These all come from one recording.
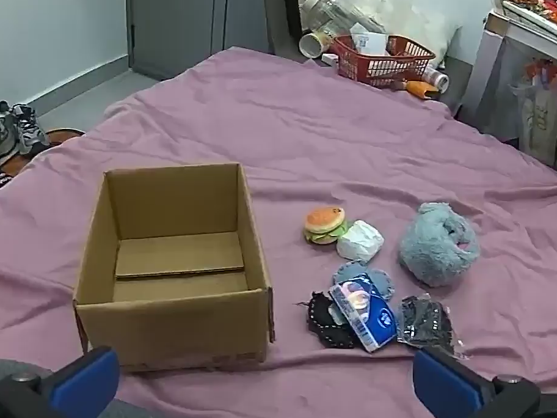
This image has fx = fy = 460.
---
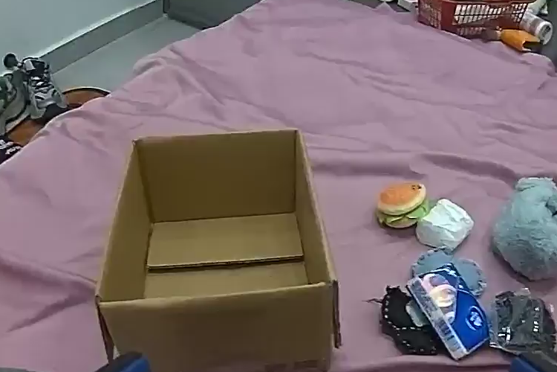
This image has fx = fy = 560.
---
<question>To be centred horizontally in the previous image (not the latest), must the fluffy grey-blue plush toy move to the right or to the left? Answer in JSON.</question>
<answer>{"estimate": "left"}</answer>
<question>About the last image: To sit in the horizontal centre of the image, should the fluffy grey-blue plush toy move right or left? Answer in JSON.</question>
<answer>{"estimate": "left"}</answer>
